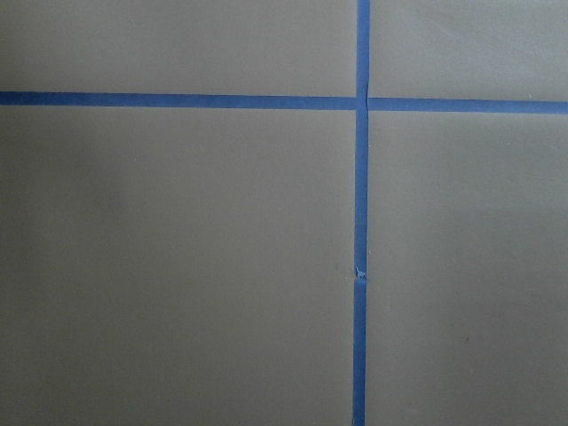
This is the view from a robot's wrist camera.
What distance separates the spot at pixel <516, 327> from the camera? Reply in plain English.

From the lens, the spot at pixel <516, 327> is about 334 mm away.

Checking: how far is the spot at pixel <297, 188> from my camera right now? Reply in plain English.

The distance from the camera to the spot at pixel <297, 188> comes out to 321 mm.

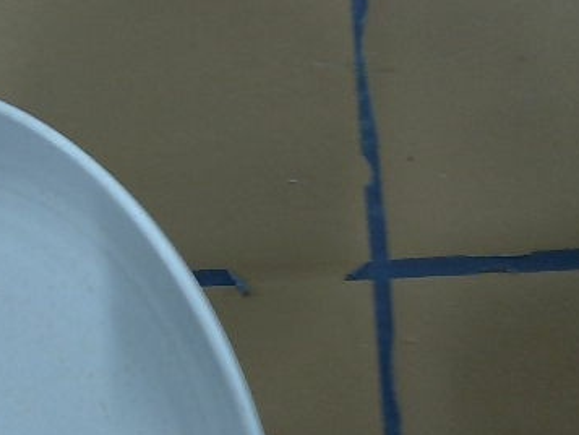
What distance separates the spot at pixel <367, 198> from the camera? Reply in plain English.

From the lens, the spot at pixel <367, 198> is about 414 mm away.

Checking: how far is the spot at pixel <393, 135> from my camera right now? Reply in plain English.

The distance from the camera to the spot at pixel <393, 135> comes out to 411 mm.

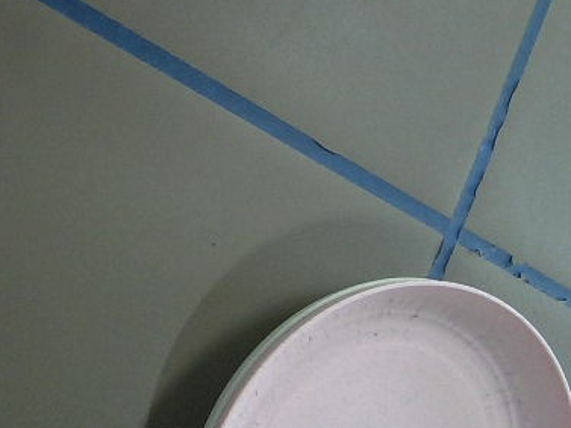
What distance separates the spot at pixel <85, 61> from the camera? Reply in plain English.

From the lens, the spot at pixel <85, 61> is about 307 mm away.

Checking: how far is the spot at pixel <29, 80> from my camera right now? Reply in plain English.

The distance from the camera to the spot at pixel <29, 80> comes out to 296 mm.

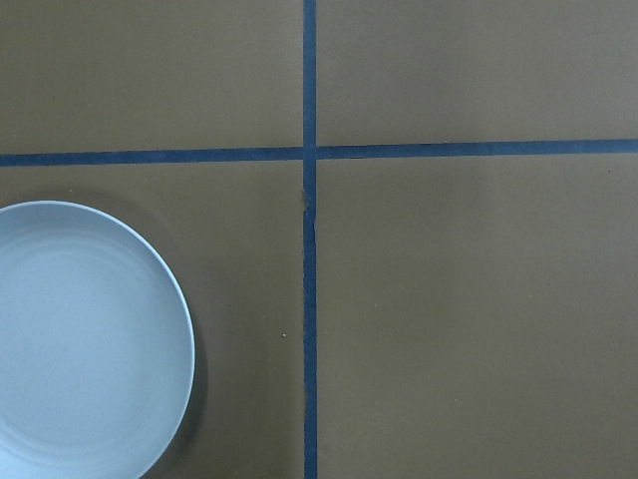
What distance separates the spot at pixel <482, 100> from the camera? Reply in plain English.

From the lens, the spot at pixel <482, 100> is about 355 mm away.

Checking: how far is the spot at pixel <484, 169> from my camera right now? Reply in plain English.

The distance from the camera to the spot at pixel <484, 169> comes out to 354 mm.

